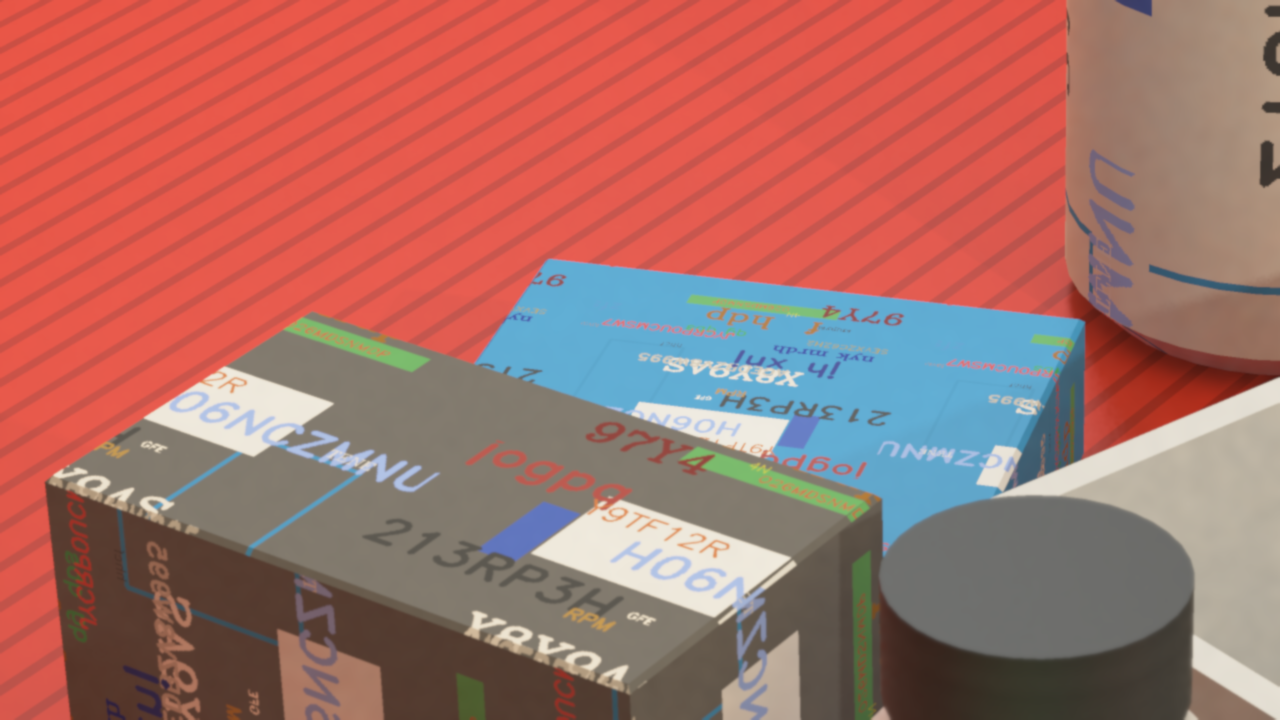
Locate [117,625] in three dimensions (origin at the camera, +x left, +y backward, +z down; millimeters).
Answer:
(70, -651, 35)

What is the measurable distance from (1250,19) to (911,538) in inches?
11.70

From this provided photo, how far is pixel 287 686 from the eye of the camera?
2.083ft

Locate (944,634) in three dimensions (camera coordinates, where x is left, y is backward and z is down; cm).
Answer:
(-2.8, -45.7, 2.6)

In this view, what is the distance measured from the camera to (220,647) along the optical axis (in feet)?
2.099

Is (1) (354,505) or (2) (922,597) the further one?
(1) (354,505)

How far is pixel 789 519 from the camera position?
2.067 ft

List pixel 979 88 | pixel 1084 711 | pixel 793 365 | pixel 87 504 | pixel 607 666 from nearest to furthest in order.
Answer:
pixel 1084 711 < pixel 607 666 < pixel 87 504 < pixel 793 365 < pixel 979 88

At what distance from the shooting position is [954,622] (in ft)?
1.504

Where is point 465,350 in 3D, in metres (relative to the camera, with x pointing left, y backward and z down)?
(0.029, -0.806, -0.002)

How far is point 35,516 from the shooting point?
763 mm

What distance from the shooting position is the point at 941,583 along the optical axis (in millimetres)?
465

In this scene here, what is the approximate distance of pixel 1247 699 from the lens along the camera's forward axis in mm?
568

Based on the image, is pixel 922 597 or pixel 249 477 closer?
pixel 922 597

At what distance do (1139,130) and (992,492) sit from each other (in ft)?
0.291

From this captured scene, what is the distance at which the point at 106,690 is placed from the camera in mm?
658

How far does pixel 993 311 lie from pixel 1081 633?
0.999 ft

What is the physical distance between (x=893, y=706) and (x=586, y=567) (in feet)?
0.520

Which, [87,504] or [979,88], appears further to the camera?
[979,88]

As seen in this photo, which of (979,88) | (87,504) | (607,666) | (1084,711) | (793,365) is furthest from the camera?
(979,88)

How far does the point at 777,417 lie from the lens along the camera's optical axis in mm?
731

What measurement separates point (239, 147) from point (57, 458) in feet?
0.369

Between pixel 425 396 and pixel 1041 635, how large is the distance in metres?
0.218
